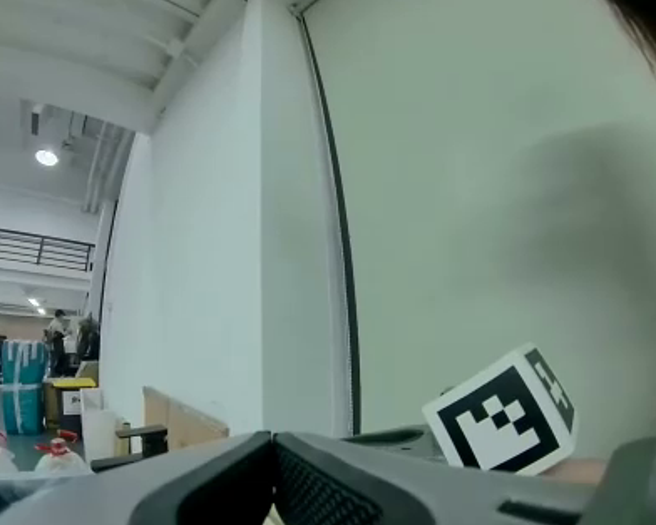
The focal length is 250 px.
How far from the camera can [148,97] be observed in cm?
138.0

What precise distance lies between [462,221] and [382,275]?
0.178 m

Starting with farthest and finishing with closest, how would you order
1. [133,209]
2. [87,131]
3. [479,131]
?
[87,131]
[133,209]
[479,131]

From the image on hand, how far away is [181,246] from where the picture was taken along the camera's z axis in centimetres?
68.2

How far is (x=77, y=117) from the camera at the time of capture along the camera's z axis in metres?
3.033

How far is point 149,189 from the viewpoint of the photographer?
1.174m

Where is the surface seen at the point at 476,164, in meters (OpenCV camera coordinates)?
(0.279, -0.188, 0.457)

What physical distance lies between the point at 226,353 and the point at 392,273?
1.170 ft

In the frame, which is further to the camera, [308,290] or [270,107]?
[270,107]

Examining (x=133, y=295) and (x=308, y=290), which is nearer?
(x=308, y=290)

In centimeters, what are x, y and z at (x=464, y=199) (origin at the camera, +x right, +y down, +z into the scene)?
(24.9, -11.9, 45.6)

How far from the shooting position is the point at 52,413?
116.8cm

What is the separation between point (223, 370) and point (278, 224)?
0.295m

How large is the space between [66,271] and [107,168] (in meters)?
2.539

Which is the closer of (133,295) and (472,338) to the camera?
(472,338)

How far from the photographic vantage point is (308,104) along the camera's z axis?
693mm

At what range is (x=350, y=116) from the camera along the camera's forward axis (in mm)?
668

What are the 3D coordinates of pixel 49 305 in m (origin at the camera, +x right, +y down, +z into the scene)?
(-6.152, 0.660, 3.485)

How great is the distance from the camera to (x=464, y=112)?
491 mm

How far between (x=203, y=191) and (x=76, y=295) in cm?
637.8

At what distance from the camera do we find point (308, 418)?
1.252 ft

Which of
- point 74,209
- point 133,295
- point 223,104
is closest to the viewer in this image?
point 223,104

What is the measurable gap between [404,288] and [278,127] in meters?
0.427
